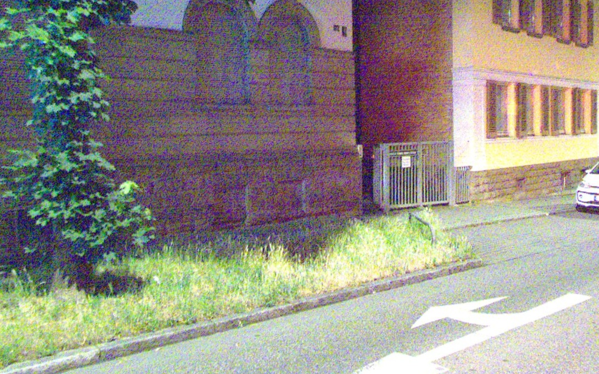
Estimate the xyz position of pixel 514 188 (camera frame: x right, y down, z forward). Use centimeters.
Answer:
(620, 1, 1633)

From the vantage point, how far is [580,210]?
1465 cm

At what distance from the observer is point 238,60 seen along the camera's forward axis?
9.55 m

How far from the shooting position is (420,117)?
52.8ft

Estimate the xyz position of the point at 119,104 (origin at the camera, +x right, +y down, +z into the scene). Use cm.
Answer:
(-264, -116, 790)

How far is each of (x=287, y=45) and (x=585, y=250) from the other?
606cm

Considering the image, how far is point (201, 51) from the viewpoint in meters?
8.99

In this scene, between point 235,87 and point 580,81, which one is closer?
point 235,87

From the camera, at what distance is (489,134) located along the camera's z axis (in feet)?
50.2

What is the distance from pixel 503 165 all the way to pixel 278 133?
8490 mm

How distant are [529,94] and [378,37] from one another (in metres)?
5.04

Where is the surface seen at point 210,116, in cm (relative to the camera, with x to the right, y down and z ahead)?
(-147, -114, 903)

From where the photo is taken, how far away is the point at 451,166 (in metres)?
14.2

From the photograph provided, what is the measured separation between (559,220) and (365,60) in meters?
7.57

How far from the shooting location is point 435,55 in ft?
51.0

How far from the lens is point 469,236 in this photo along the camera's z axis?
9.89 metres

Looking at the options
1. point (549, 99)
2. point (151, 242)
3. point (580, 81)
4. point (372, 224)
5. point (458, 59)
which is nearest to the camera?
point (151, 242)

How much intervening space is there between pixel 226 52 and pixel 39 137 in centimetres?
519

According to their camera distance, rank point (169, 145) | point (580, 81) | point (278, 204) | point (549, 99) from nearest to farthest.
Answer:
point (169, 145) < point (278, 204) < point (549, 99) < point (580, 81)

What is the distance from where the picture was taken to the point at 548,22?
1745 centimetres

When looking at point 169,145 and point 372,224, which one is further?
point 372,224

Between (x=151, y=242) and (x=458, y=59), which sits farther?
(x=458, y=59)

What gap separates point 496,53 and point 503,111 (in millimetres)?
2025
